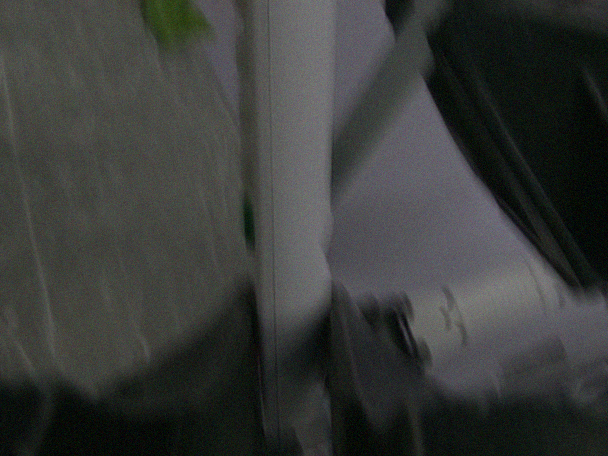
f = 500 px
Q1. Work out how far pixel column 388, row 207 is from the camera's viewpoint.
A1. Around 77.3 centimeters

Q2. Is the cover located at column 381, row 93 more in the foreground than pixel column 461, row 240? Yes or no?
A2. Yes

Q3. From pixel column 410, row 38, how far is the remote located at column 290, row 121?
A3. Around 3.6 centimeters

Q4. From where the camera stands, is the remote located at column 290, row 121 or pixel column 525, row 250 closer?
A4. The remote located at column 290, row 121

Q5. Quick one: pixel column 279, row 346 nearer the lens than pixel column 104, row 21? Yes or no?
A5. Yes

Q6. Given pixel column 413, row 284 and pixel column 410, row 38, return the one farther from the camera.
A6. Pixel column 413, row 284

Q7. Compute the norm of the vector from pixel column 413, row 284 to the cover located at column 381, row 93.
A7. Around 70.4 centimeters

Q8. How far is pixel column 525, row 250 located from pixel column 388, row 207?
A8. Around 21.4 centimeters

